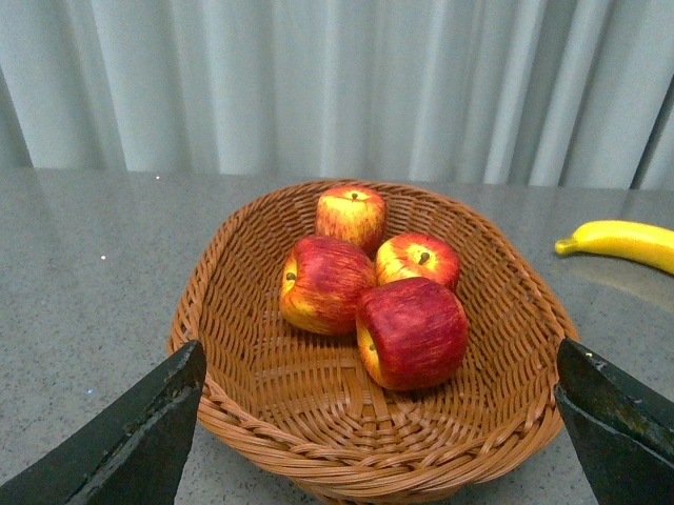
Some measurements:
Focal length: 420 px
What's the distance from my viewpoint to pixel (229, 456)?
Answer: 24.0 centimeters
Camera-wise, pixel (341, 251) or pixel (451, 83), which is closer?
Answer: pixel (341, 251)
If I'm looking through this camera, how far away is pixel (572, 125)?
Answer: 62.7 centimeters
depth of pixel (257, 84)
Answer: 62.0 centimeters
